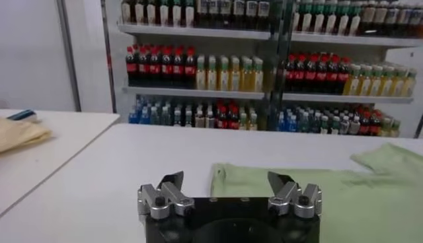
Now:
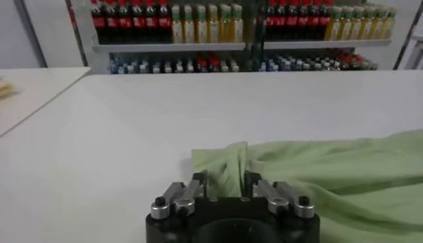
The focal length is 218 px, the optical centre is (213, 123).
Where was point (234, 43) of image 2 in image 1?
[253, 93]
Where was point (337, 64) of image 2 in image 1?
[356, 118]
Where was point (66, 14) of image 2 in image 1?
[104, 59]
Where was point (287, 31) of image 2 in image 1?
[305, 84]
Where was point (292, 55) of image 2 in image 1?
[310, 106]
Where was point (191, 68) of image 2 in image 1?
[210, 113]
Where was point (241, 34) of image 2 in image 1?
[261, 84]
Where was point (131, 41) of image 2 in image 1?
[157, 85]
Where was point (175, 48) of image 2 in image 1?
[197, 94]
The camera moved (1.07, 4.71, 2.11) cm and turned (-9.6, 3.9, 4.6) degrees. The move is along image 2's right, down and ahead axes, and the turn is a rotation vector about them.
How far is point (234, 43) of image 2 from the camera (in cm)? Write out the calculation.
Same point in image 1: (253, 93)
Lens distortion: small
Corrected for the turn = (253, 93) rotated by (9.6, -3.9, -4.6) degrees = (235, 52)
Disparity in y = 52 − 43 = 9 px, too small to triangulate
Depth by eye ≈ 130.3 cm
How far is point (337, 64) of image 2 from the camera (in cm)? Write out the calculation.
Same point in image 1: (356, 118)
Lens distortion: small
Corrected for the turn = (356, 118) rotated by (9.6, -3.9, -4.6) degrees = (336, 71)
Disparity in y = 71 − 64 = 7 px, too small to triangulate
Depth by eye ≈ 145.9 cm
